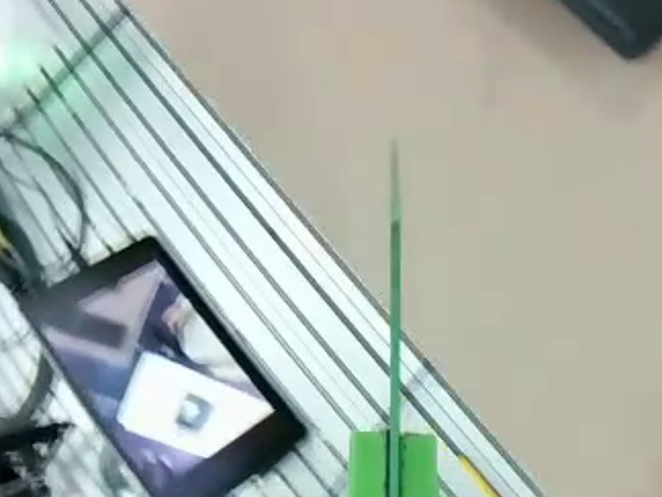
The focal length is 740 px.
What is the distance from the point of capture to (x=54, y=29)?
0.74m

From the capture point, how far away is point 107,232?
72.3 centimetres

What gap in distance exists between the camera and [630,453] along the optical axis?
38.1 cm

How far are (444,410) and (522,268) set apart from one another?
20.3 cm

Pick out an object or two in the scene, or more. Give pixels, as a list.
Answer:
- board (397, 283)

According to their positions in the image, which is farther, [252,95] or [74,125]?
[74,125]

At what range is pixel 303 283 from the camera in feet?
2.04

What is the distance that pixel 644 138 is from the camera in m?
0.37

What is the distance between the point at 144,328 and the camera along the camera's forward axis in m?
0.63

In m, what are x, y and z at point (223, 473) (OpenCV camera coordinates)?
(-0.090, 0.184, 0.581)

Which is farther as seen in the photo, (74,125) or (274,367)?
(74,125)

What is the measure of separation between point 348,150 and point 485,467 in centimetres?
28.2

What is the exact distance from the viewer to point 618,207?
1.244 feet

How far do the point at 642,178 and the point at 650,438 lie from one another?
0.15 metres

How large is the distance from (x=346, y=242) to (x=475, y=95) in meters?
0.12

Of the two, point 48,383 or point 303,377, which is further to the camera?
point 48,383

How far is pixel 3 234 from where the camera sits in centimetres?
76.3

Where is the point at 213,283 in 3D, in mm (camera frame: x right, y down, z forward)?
(-108, 31, 666)
